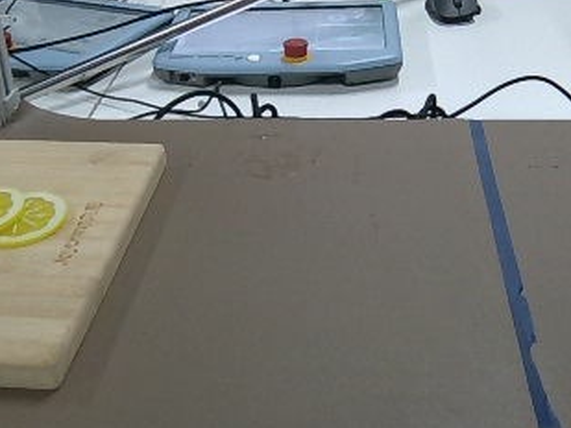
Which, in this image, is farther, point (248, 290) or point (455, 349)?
point (248, 290)

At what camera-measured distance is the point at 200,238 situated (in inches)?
21.43

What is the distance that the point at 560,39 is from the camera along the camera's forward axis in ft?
3.58

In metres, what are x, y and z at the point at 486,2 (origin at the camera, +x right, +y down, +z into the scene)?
(0.291, -0.306, 1.228)

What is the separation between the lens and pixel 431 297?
1.601ft

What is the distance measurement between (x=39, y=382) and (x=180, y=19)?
769 mm

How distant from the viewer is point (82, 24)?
1.10 meters

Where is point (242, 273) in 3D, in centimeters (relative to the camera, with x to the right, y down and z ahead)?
(-2.5, 3.6, 51.2)

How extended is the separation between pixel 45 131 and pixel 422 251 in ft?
1.03

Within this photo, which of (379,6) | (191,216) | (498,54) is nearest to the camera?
(191,216)

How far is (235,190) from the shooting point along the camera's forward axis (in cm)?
59.4

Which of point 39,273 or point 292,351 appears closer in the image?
point 292,351

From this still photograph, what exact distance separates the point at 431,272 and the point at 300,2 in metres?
0.73

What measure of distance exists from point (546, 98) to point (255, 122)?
0.41m

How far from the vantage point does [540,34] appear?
1.11m

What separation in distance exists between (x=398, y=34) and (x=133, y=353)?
69.3 cm

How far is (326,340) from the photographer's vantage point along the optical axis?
46.0 centimetres

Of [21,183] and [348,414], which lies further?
[21,183]

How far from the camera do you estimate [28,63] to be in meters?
1.00

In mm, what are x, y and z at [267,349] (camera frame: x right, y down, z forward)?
(-10, 72, 454)

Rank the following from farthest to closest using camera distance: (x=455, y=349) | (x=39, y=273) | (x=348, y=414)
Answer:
(x=39, y=273) > (x=455, y=349) > (x=348, y=414)

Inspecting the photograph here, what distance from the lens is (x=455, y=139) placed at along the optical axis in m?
0.65

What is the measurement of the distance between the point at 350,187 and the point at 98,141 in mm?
201
